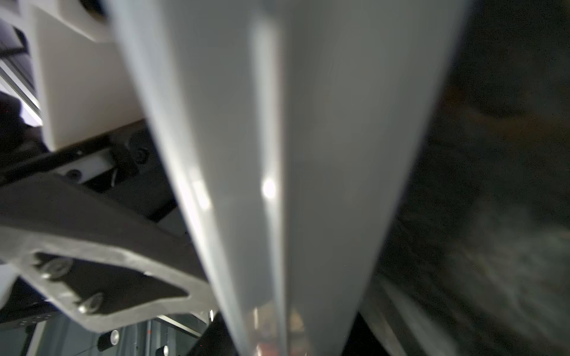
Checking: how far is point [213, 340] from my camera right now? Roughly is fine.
6 centimetres
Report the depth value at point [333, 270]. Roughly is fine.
5 centimetres
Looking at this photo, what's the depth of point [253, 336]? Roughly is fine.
6 centimetres
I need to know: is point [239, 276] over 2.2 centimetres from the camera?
yes
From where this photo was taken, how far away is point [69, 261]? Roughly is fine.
6 centimetres
